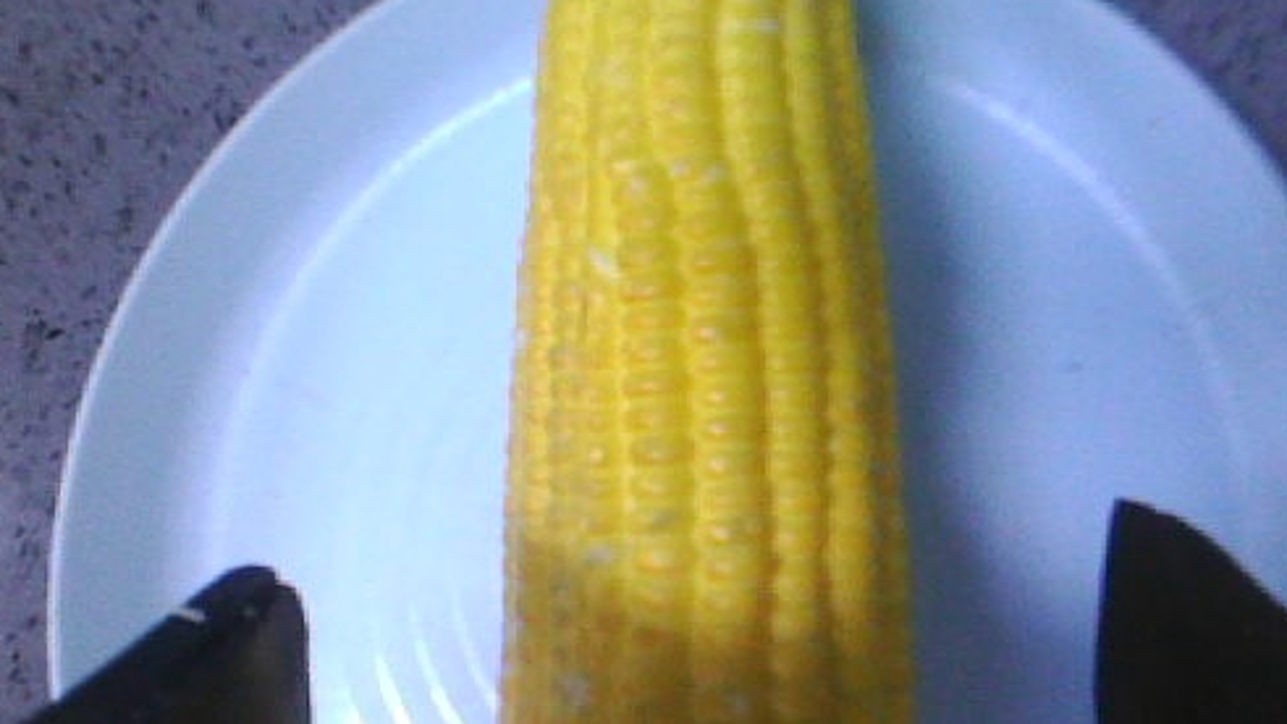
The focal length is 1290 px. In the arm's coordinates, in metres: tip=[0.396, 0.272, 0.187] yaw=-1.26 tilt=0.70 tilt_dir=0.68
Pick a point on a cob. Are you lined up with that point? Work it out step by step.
Cob: pixel (709, 722)
Spot straight below the gripper: (767, 654)
Offset right in the image ≈ -0.005 m
Offset up in the image ≈ -0.007 m
Image right, in the arm's axes = (cos(yaw), sin(yaw)) = (cos(-1.26), sin(-1.26)) = (0.306, -0.952)
Image up, in the arm's axes = (-sin(yaw), cos(yaw)) = (0.952, 0.306)
Move = offset right · image right + offset up · image up = -0.005 · (0.306, -0.952) + (-0.007) · (0.952, 0.306) = (-0.008, 0.003) m
Goal = tip + move = (0.396, 0.272) + (-0.008, 0.003) = (0.388, 0.275) m
Distance to move = √((-0.008)² + 0.003²) = 0.009 m
Lined up (within 0.02 m)? 0.009 < 0.02, so yes
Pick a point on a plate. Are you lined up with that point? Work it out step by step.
Plate: pixel (1128, 321)
Spot straight below the gripper: (767, 654)
Offset right in the image ≈ 0.040 m
Offset up in the image ≈ 0.044 m
Image right, in the arm's axes = (cos(yaw), sin(yaw)) = (cos(-1.26), sin(-1.26)) = (0.306, -0.952)
Image up, in the arm's axes = (-sin(yaw), cos(yaw)) = (0.952, 0.306)
Move = offset right · image right + offset up · image up = 0.040 · (0.306, -0.952) + 0.044 · (0.952, 0.306) = (0.054, -0.025) m
Goal = tip + move = (0.396, 0.272) + (0.054, -0.025) = (0.450, 0.247) m
Distance to move = √(0.054² + (-0.025)²) = 0.060 m
Lined up (within 0.02 m)? 0.060 ≥ 0.02, so no
